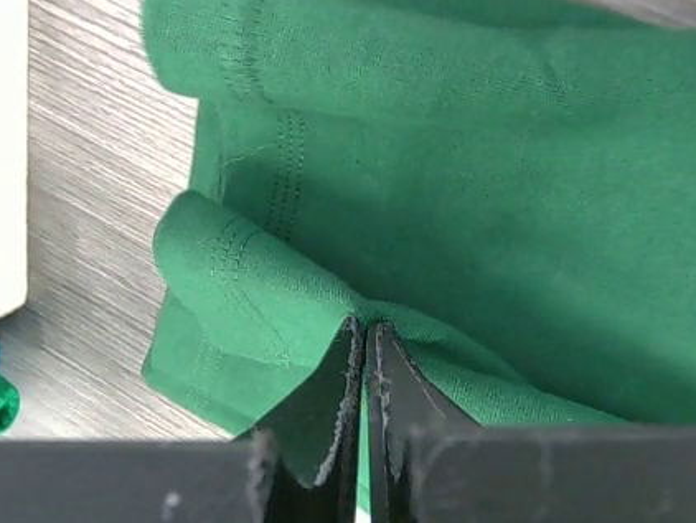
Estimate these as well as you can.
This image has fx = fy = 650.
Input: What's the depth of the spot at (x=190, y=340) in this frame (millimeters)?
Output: about 212 mm
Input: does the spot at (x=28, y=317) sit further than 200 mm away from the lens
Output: yes
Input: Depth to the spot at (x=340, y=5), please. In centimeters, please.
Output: about 12.9 cm
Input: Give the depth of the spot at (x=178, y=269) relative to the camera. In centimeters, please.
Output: about 16.8 cm
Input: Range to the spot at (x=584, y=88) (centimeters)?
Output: about 12.6 cm
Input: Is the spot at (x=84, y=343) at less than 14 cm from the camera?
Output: no
